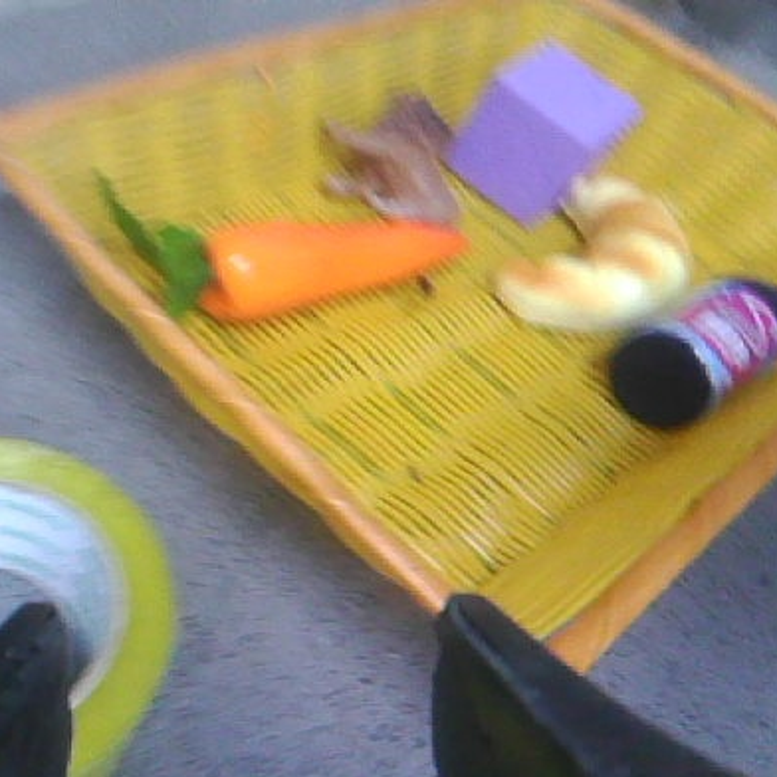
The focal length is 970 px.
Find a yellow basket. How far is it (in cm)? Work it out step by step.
Pixel: (454, 437)
Edges: (260, 40), (758, 488)
Apparent size = sqrt((758 - 260)^2 + (488 - 40)^2) = 670 px
Physical size ≈ 27.5 cm
Distance from the camera = focal length * physical size / apparent size = 970 * 27.5 / 670 = 39.8 cm
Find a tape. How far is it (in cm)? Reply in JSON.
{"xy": [14, 506], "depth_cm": 30.2}
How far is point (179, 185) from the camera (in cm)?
41.5
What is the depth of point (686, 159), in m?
0.525
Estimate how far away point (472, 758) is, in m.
0.101
